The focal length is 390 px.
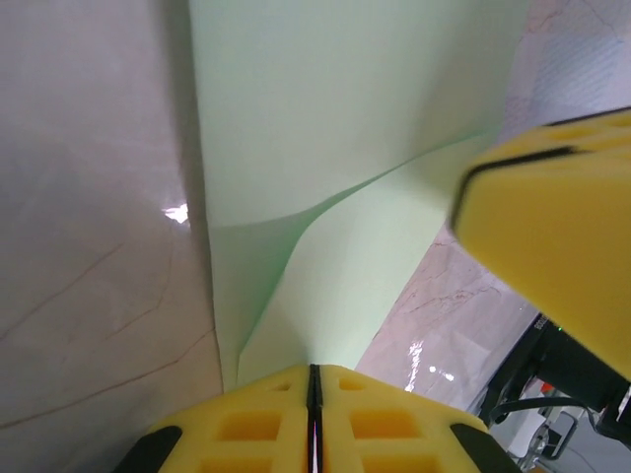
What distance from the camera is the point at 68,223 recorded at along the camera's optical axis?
43 millimetres

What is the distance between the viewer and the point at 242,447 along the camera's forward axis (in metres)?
0.057

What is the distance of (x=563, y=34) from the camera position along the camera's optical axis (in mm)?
127

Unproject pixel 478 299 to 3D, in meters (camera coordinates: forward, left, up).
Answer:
(0.182, -0.080, -0.029)

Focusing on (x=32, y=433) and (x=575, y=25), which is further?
(x=575, y=25)

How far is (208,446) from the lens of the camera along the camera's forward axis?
0.187 feet

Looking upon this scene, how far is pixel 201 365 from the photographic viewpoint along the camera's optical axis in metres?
0.068

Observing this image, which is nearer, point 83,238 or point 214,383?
point 83,238

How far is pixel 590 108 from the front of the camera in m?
0.190

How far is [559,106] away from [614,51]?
0.061 m

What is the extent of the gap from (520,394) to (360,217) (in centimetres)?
36.3

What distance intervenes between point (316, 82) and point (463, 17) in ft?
0.147

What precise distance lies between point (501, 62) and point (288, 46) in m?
0.075

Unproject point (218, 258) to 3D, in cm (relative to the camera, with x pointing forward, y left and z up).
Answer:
(6.1, 1.4, -0.3)

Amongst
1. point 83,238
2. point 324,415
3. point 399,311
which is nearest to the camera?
point 83,238

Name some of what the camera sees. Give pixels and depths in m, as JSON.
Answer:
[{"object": "paper", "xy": [345, 118], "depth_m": 0.069}]

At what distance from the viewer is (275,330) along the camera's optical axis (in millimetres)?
79

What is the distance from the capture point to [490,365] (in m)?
0.278
